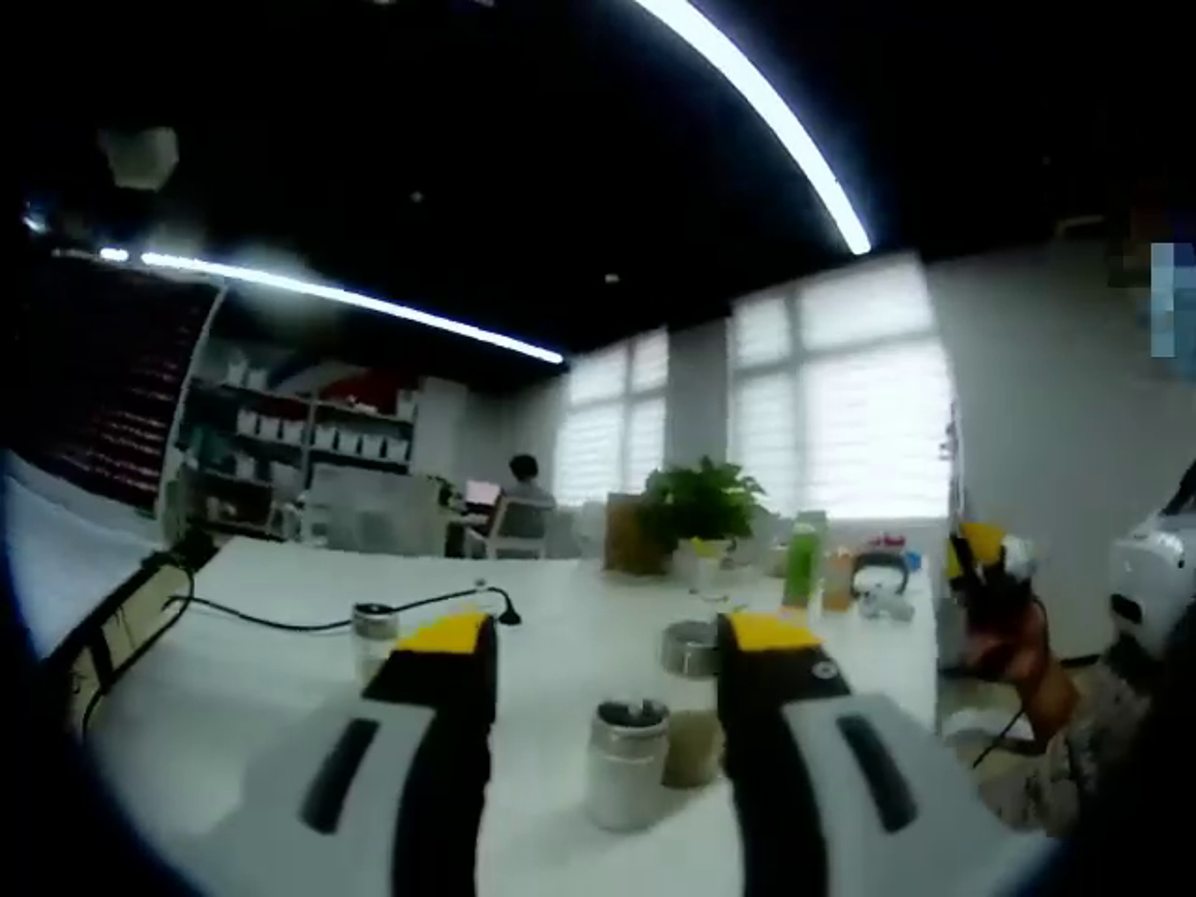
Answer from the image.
If they were matching objects, which would take up fewer pixels in this wrist-camera shot, the shiny metal cap at (692, 640) or the potted plant?
Answer:
the potted plant
Would the green bottle at (804, 542) appear on the left or right if this photo were shown unmirrored?
Answer:
right
